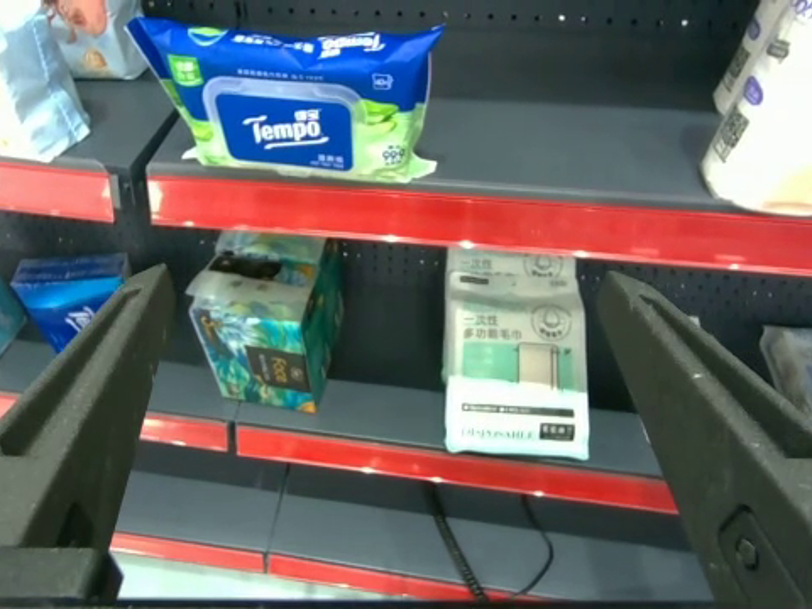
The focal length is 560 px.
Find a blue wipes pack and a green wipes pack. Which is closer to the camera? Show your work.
Blue wipes pack: pixel (65, 286), depth ≈ 68.4 cm
Green wipes pack: pixel (301, 107), depth ≈ 35.6 cm
Comparison: 35.6 < 68.4
Answer: green wipes pack
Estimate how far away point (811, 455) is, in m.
0.08
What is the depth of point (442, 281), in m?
0.78
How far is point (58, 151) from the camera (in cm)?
43.2
